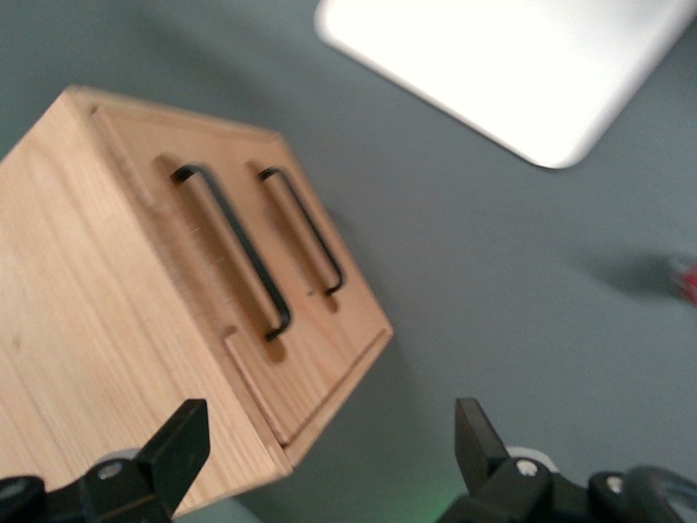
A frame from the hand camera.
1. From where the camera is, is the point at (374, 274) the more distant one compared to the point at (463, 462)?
yep
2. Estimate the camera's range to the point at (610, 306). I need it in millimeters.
521
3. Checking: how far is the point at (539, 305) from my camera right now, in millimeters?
549
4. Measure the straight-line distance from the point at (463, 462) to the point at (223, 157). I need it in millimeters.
415
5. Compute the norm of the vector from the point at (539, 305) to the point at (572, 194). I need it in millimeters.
147
